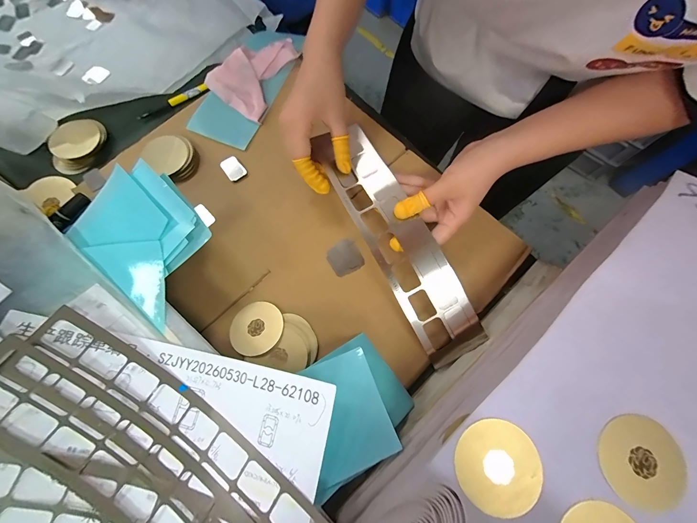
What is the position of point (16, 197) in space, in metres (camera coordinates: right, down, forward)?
(-0.320, -0.062, 0.285)

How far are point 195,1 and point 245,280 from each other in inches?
19.39

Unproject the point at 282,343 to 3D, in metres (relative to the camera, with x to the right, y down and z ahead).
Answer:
(-0.072, 0.090, 0.326)

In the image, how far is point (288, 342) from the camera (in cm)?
32.7

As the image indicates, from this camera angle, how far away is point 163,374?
26.9 cm

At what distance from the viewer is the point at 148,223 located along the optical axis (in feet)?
0.947

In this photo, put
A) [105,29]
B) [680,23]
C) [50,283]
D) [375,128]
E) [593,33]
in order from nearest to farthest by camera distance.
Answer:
1. [680,23]
2. [593,33]
3. [50,283]
4. [375,128]
5. [105,29]

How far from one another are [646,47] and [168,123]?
20.17 inches

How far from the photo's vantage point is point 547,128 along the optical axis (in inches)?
11.68

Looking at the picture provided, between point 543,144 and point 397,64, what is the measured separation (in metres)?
0.372

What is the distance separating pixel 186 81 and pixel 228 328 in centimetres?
38.2

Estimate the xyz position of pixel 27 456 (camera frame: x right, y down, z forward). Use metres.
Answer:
(-0.253, 0.154, 0.234)

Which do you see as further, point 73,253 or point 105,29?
point 105,29

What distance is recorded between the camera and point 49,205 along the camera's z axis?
0.386 m

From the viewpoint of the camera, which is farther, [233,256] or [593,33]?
[233,256]

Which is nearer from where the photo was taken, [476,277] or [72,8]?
[476,277]

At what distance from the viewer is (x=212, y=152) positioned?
40.1 cm

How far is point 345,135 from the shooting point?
32.8 cm

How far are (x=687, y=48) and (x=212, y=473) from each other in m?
0.478

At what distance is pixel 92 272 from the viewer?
0.962ft

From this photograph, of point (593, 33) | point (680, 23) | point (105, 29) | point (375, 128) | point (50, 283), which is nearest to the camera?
point (680, 23)

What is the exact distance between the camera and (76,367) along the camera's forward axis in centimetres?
26.0

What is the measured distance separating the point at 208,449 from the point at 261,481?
0.054 m
